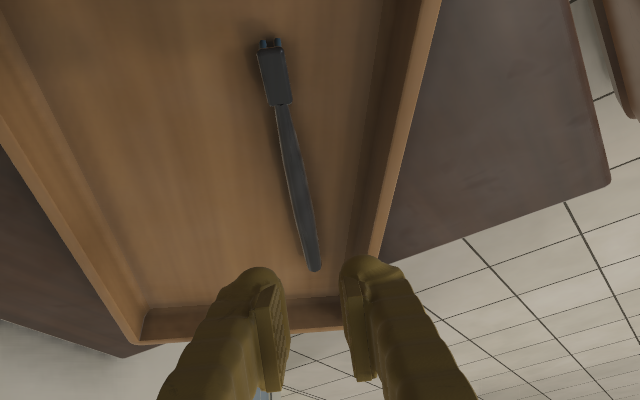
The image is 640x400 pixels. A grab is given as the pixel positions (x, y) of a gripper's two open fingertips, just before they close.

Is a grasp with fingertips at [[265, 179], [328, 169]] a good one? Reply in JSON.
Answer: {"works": true}

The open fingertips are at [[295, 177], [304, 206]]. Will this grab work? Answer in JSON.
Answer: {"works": false, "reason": "too_narrow"}

